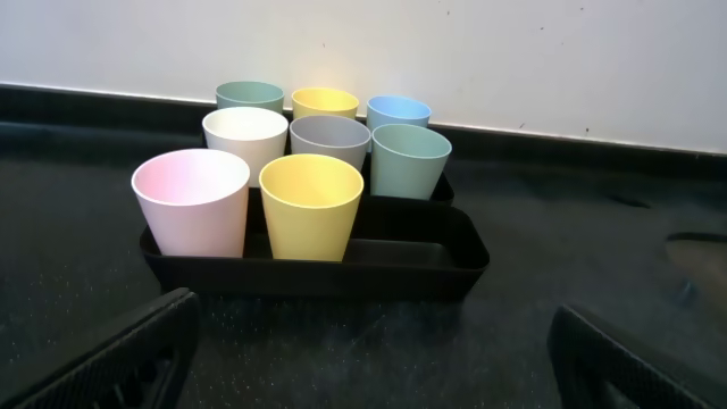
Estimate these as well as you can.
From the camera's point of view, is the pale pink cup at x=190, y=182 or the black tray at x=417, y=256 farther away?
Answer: The black tray is more distant.
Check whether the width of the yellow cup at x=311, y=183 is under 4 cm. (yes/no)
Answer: no
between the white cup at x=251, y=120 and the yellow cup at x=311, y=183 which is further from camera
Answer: The white cup is the more distant one.
